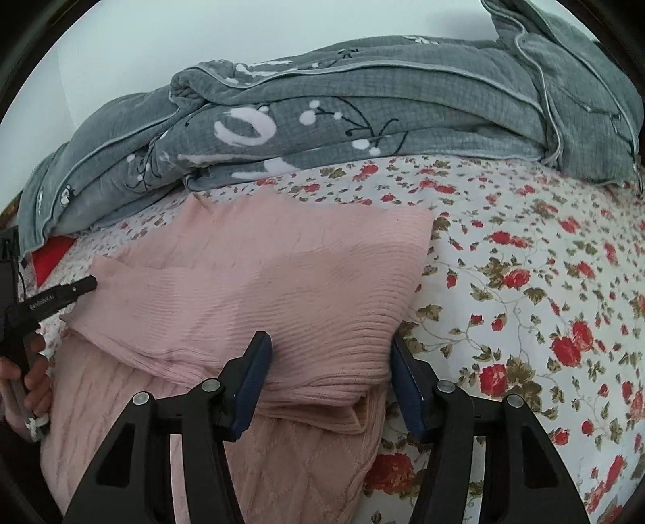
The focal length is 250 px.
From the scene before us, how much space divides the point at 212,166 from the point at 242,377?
37.6cm

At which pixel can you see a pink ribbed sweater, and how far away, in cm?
[258,282], 15.8 cm

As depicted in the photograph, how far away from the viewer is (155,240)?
10.47 inches

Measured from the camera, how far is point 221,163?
336 millimetres

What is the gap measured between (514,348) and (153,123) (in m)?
0.584

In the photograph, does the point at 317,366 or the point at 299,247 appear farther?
the point at 299,247

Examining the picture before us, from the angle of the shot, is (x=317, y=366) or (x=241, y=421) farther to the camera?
(x=317, y=366)

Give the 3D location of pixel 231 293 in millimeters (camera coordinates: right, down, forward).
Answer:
(-63, 12, 154)

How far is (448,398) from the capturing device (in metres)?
0.066

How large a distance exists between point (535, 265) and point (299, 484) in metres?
0.195

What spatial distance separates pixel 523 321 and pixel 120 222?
677 mm

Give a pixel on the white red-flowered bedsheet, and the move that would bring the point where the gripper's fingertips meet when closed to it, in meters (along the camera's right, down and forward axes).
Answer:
[524, 282], offset (0.128, -0.031, -0.004)

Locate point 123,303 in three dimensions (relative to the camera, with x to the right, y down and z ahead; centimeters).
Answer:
(-17.8, 2.5, 16.3)

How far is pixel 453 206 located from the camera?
0.202 meters

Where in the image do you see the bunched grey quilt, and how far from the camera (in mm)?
[363,101], 261 mm

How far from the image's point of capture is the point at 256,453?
8.6 centimetres

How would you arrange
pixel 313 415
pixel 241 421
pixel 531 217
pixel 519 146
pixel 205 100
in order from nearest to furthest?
pixel 241 421 → pixel 313 415 → pixel 531 217 → pixel 519 146 → pixel 205 100

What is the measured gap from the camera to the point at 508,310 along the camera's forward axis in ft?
0.377

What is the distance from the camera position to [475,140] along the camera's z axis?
0.853 feet

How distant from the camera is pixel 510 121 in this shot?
225 mm
